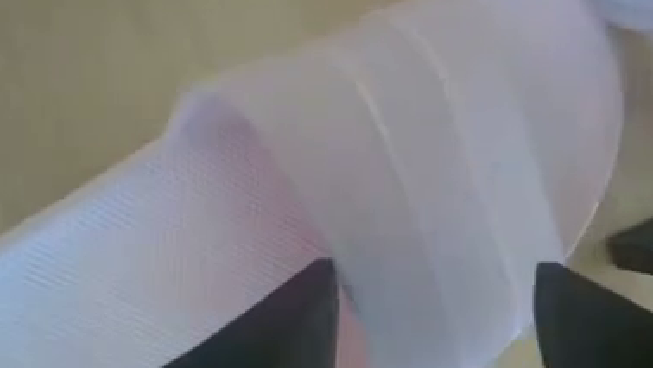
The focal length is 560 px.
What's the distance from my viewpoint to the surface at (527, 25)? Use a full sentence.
The distance between the lens and the surface at (527, 25) is 0.165m.
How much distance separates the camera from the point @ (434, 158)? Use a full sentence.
The distance from the camera to the point @ (434, 158) comes out to 0.139m.
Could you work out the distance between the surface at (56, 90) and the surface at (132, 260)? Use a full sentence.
The real-world distance between the surface at (56, 90) and the surface at (132, 260) is approximately 0.049m.
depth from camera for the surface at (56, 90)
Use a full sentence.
As far as I can tell, the surface at (56, 90) is 0.158m from the camera.
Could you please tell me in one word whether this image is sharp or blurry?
Blurry
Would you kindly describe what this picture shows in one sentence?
A pale, whitish sheet of fabric-like material with a folded or wrapped-over section lies on a tan surface, with dark gripper fingers at the bottom edge.
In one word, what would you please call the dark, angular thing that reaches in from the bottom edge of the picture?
Gripper
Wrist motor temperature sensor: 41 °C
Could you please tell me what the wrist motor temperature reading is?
It is 41 °C
